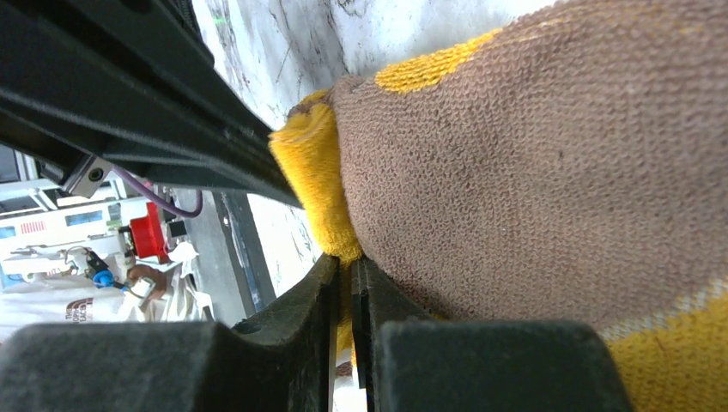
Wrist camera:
What's the z-distance of the spot at pixel <17, 190> from the camera? Use a full sentence.

The range from the camera to the spot at pixel <17, 190> is 167.6 centimeters.

how far apart the spot at pixel <21, 172> and the spot at pixel <486, 89>
Use a full sentence.

Measured point to point, the spot at pixel <21, 172> and the spot at pixel <486, 89> are 221.2 centimeters apart.

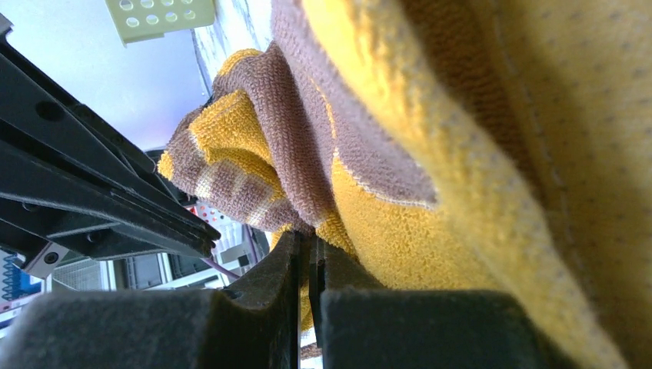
What's the z-distance of the spot at pixel <279, 91> from the camera? Use a full sentence.

The range from the camera to the spot at pixel <279, 91> is 10.9 centimeters.

how far apart the spot at pixel <214, 198> and the spot at pixel <217, 20>
Use a full sentence.

Measured point to point, the spot at pixel <214, 198> and the spot at pixel <217, 20> are 24.9 centimeters apart.

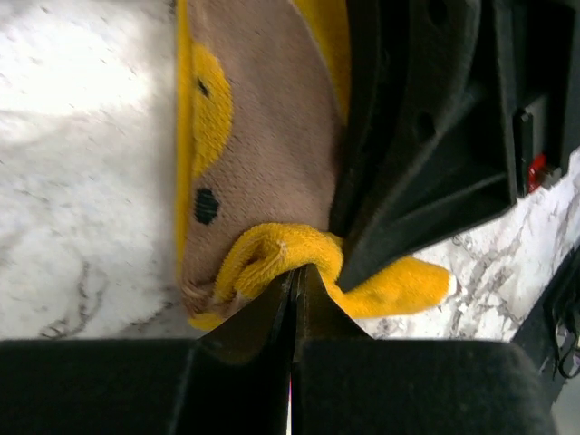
What's the z-distance of the spot at pixel <188, 223> from the camera? Use a full sentence.

The range from the camera to the spot at pixel <188, 223> is 13.7 centimeters.

how far apart the spot at pixel <418, 304> and the spot at pixel <505, 42>
Use a full sentence.

Measured point to point, the spot at pixel <418, 304> and the spot at pixel <505, 42> are 11.8 centimeters apart.

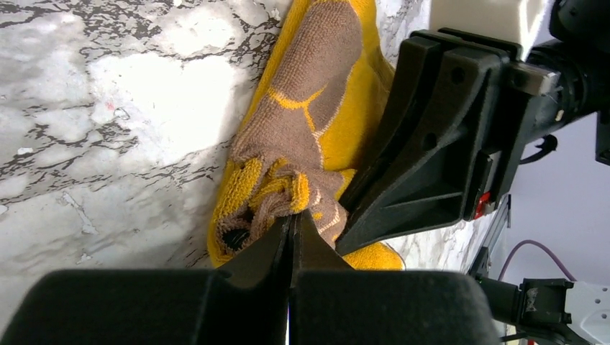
What's the z-distance of the spot at pixel <571, 70> from the camera? Use a full sentence.

The range from the camera to the spot at pixel <571, 70> is 17.6 centimeters.

how far apart the spot at pixel <292, 16> and the spot at pixel <361, 116>
Use a full sentence.

Measured point to point, the spot at pixel <292, 16> and the spot at pixel <361, 116> are 7.0 centimeters apart.

